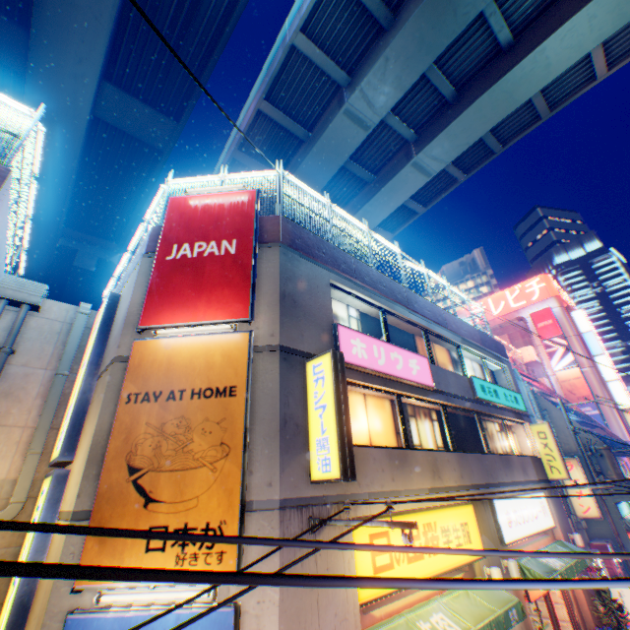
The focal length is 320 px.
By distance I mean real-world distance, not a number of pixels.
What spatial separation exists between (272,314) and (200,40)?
16996 mm

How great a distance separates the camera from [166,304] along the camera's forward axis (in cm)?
750

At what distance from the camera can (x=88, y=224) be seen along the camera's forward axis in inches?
1024

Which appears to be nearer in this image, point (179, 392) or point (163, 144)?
point (179, 392)

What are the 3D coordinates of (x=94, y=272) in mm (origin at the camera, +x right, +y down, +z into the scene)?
(-18964, -3675, 27031)

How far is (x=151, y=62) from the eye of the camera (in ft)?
54.3

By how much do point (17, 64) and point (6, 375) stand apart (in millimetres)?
17503

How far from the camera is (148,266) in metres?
8.40

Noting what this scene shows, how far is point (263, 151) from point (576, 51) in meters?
16.4

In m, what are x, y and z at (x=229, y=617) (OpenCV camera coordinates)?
(-1.27, 4.53, 4.71)

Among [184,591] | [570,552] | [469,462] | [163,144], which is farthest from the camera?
[163,144]

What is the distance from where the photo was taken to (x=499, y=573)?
8.95m

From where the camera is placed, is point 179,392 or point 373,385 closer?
point 179,392

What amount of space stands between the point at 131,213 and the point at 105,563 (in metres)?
26.3

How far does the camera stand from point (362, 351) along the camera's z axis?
8.79 meters

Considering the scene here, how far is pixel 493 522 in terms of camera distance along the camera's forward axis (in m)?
10.6

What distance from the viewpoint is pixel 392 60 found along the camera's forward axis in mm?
14555

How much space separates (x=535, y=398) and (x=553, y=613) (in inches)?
653

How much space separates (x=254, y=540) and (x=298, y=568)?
471cm

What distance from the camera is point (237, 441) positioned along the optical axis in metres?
5.92

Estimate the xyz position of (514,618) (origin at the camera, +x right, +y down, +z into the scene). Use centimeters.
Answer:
(480, 731, 758)

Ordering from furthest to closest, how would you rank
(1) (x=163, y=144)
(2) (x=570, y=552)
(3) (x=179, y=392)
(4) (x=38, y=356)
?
(1) (x=163, y=144)
(4) (x=38, y=356)
(3) (x=179, y=392)
(2) (x=570, y=552)

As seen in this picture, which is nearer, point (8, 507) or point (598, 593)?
point (8, 507)
